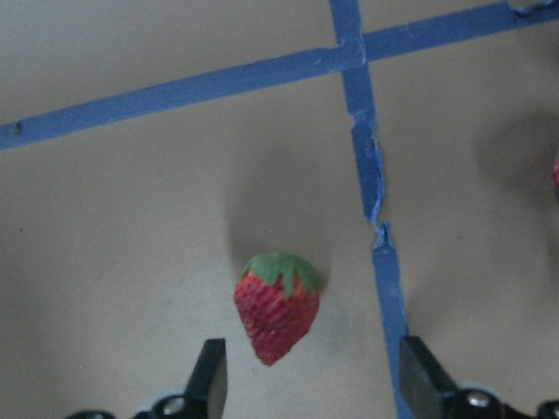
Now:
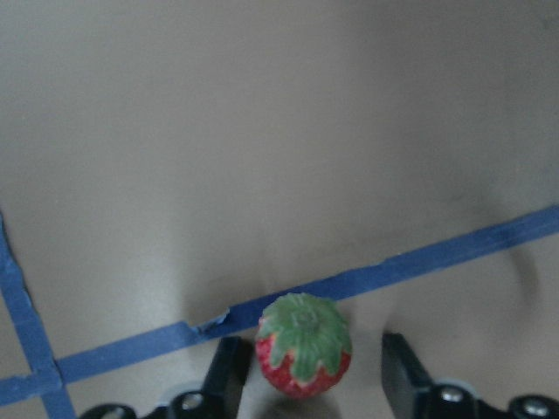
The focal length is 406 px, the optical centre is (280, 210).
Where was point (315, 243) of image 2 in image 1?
out of view
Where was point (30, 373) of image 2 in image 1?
[336, 45]
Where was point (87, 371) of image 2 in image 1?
[394, 49]
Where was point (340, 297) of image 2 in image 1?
out of view
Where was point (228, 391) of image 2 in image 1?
on the gripper
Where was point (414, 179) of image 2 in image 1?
out of view
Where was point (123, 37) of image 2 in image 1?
out of view
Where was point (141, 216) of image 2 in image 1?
out of view
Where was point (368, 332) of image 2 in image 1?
out of view
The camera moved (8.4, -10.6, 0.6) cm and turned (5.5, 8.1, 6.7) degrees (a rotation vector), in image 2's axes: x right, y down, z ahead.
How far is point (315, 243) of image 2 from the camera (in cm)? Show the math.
In image 1: out of view, so can't triangulate
Depth by eye ≈ 14.7 cm
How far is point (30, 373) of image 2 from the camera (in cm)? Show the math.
In image 1: (336, 45)
Lens distortion: small
Corrected for the turn = (336, 45) rotated by (-5.5, -8.1, -6.7) degrees = (261, 88)
Disparity in y = 88 - 373 = -285 px
Pixels from centre = 88 - 210 = -122 px
Depth = (focal length * move down - pixels from centre * move ahead) / disparity = (406 * (-10.6) - (-122) * 0.6) / (-285) = (-4303.6 - (-73.2)) / (-285) = -4230.4 / (-285) = 14.8 cm
